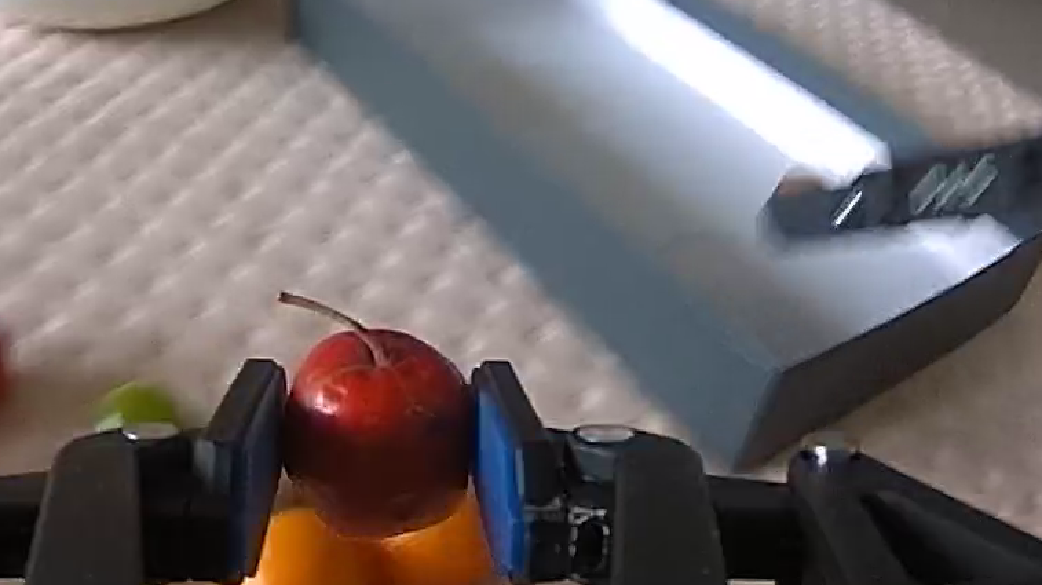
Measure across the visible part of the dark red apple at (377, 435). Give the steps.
Physical size ≈ 3.2 cm
Edge pixels: (376, 327), (379, 542)
Size in pixels = √((379 − 376)² + (542 − 327)²) = 215 px
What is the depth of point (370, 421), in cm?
13.9
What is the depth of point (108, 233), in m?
0.335
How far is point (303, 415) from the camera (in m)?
0.143
